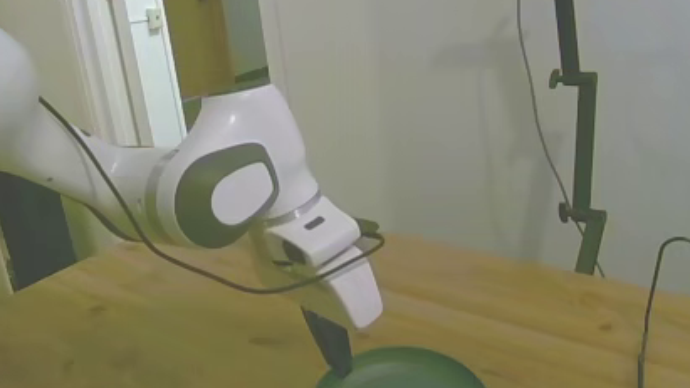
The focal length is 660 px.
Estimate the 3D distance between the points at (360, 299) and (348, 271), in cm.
3.0
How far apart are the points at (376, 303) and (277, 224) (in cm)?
12.3
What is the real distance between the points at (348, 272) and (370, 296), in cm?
3.4
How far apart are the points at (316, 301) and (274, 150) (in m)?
0.168
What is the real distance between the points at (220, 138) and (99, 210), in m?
0.147
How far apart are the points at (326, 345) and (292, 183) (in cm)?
20.2
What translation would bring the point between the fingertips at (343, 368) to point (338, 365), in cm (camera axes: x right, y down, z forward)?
-0.6, -1.0, -1.8
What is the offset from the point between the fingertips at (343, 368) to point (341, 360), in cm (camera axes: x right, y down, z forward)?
-0.3, -1.5, -1.6
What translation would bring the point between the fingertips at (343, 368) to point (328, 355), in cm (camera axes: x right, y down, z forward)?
-1.7, -1.9, -1.1
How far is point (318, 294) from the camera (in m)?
0.670
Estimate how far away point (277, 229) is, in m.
0.653
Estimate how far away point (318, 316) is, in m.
0.713
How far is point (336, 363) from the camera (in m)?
0.728
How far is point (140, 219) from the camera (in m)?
0.612
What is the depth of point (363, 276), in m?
0.635
